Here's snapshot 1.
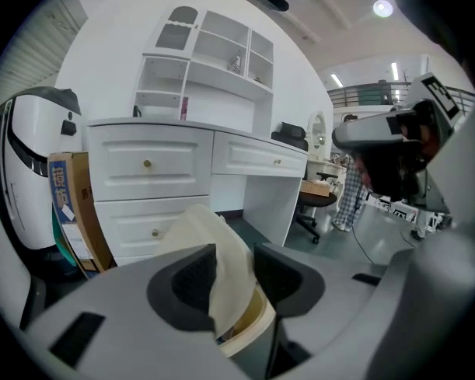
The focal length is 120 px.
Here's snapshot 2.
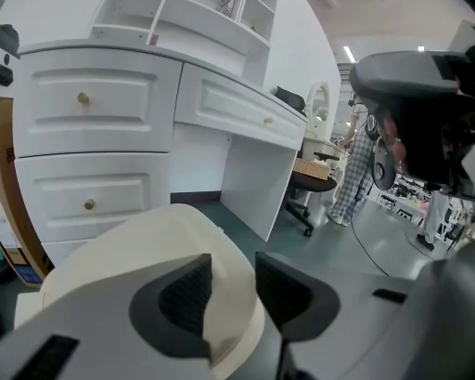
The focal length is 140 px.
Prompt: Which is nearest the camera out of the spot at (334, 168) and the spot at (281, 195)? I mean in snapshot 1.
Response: the spot at (281, 195)

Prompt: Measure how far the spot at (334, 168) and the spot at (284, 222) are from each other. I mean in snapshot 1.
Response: about 105.4 centimeters

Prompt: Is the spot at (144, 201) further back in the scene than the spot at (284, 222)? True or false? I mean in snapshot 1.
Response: false

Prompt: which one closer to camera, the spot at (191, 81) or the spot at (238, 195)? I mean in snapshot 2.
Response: the spot at (191, 81)

